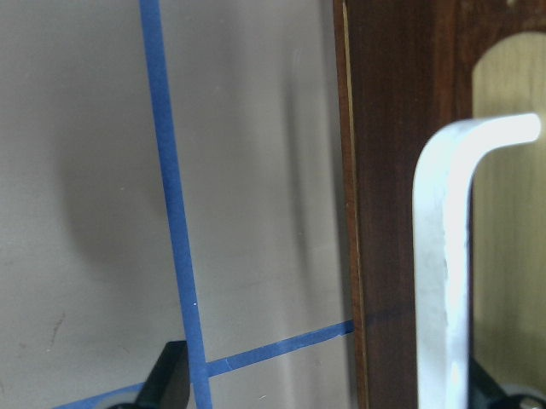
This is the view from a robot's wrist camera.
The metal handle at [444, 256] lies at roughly 124 millimeters from the camera.
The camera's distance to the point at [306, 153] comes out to 255 millimeters.
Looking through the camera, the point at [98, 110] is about 205 millimeters away.
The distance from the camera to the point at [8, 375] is 205 millimeters.
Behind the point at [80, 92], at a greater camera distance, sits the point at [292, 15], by 38 millimeters.
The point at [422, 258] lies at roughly 132 millimeters from the camera.
